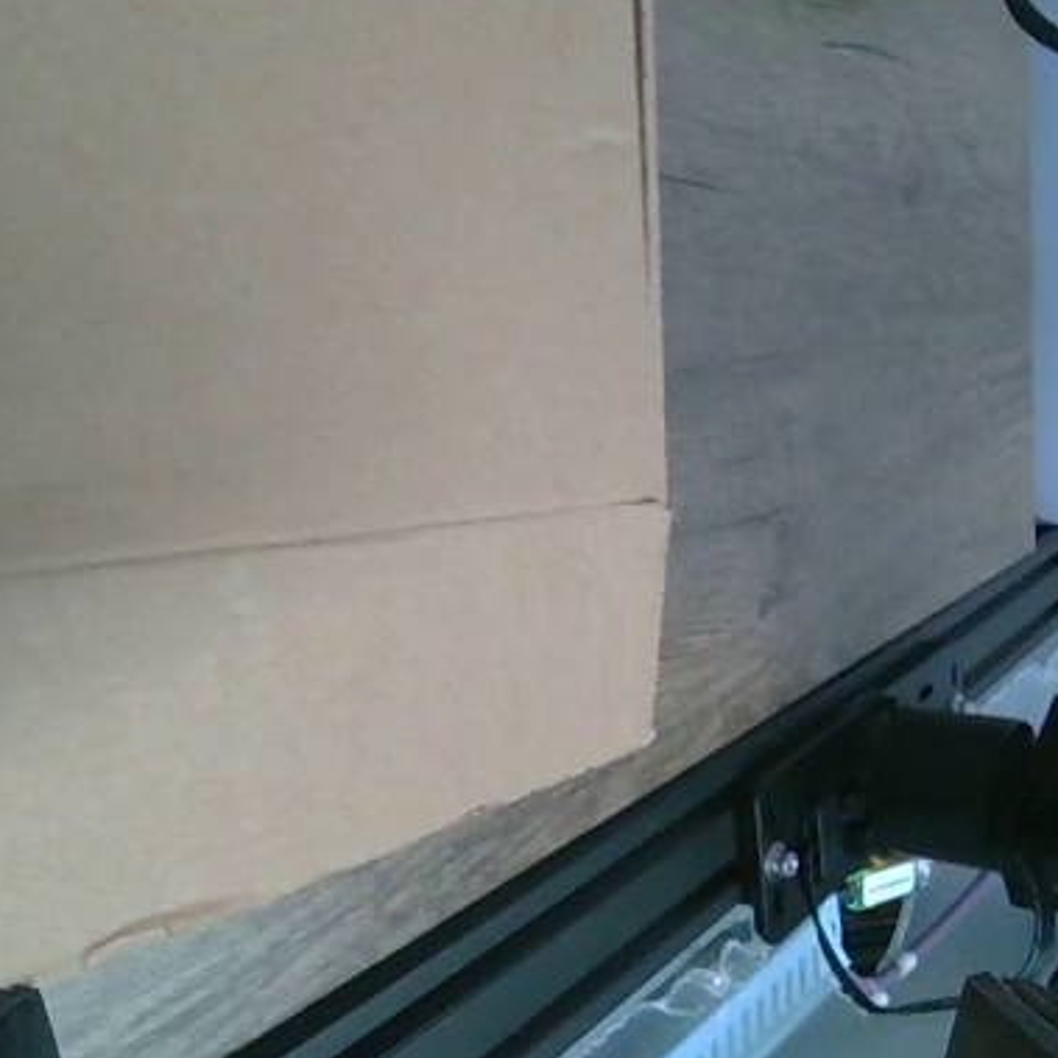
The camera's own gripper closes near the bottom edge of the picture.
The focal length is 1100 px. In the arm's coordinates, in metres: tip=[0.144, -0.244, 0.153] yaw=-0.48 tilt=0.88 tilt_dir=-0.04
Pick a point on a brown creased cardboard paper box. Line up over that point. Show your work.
Brown creased cardboard paper box: at (129, 439)
Spot straight below the gripper: (52, 856)
Error right in the picture ≈ 0.013 m
Error up in the picture ≈ 0.059 m
Picture right, in the arm's axes = (cos(yaw), sin(yaw)) = (cos(-0.48), sin(-0.48)) = (0.887, -0.462)
Picture up, in the arm's axes = (-sin(yaw), cos(yaw)) = (0.462, 0.887)
Move = error right * picture right + error up * picture up = 0.013 * (0.887, -0.462) + 0.059 * (0.462, 0.887) = (0.039, 0.046) m
Target = tip + move = (0.144, -0.244) + (0.039, 0.046) = (0.183, -0.198) m
Distance to move = sqrt(0.039^2 + 0.046^2) = 0.060 m
Lined up before moving (within 0.02 m)? 0.060 >= 0.02, so no
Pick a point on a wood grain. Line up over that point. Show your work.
Wood grain: at (841, 104)
Spot straight below the gripper: (52, 856)
Error right in the picture ≈ 0.360 m
Error up in the picture ≈ 0.216 m
Picture right, in the arm's axes = (cos(yaw), sin(yaw)) = (cos(-0.48), sin(-0.48)) = (0.887, -0.462)
Picture up, in the arm's axes = (-sin(yaw), cos(yaw)) = (0.462, 0.887)
Move = error right * picture right + error up * picture up = 0.360 * (0.887, -0.462) + 0.216 * (0.462, 0.887) = (0.419, 0.025) m
Target = tip + move = (0.144, -0.244) + (0.419, 0.025) = (0.563, -0.219) m
Distance to move = sqrt(0.419^2 + 0.025^2) = 0.420 m
Lined up before moving (within 0.02 m)? 0.420 >= 0.02, so no
